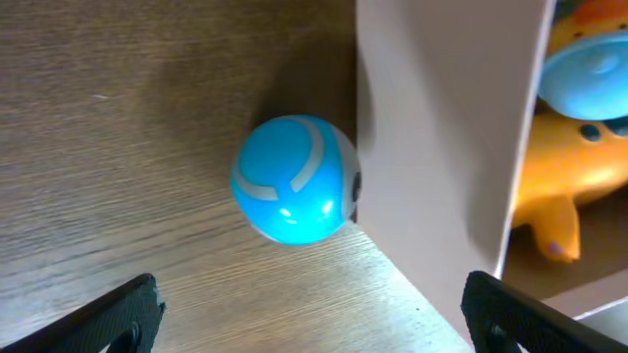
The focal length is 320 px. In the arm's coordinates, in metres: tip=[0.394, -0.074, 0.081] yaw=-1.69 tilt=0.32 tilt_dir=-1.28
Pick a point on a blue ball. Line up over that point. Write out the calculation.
Blue ball: at (295, 171)
Spot straight below the gripper: (283, 229)
Offset right in the image ≈ 0.006 m
Offset up in the image ≈ 0.024 m
Image right, in the arm's axes = (cos(yaw), sin(yaw)) = (cos(-1.69), sin(-1.69)) = (-0.119, -0.993)
Image up, in the arm's axes = (-sin(yaw), cos(yaw)) = (0.993, -0.119)
Move = offset right · image right + offset up · image up = 0.006 · (-0.119, -0.993) + 0.024 · (0.993, -0.119) = (0.023, -0.009) m
New position = tip + move = (0.394, -0.074) + (0.023, -0.009) = (0.417, -0.083) m
Length of the move = √(0.023² + (-0.009)²) = 0.025 m
Lined up before moving (within 0.02 m)? 0.025 ≥ 0.02, so no
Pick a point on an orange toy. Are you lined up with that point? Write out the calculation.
Orange toy: at (574, 171)
Spot straight below the gripper: (283, 229)
Offset right in the image ≈ 0.147 m
Offset up in the image ≈ 0.016 m
Image right, in the arm's axes = (cos(yaw), sin(yaw)) = (cos(-1.69), sin(-1.69)) = (-0.119, -0.993)
Image up, in the arm's axes = (-sin(yaw), cos(yaw)) = (0.993, -0.119)
Move = offset right · image right + offset up · image up = 0.147 · (-0.119, -0.993) + 0.016 · (0.993, -0.119) = (-0.002, -0.148) m
New position = tip + move = (0.394, -0.074) + (-0.002, -0.148) = (0.392, -0.222) m
Length of the move = √((-0.002)² + (-0.148)²) = 0.148 m
Lined up (within 0.02 m)? 0.148 ≥ 0.02, so no
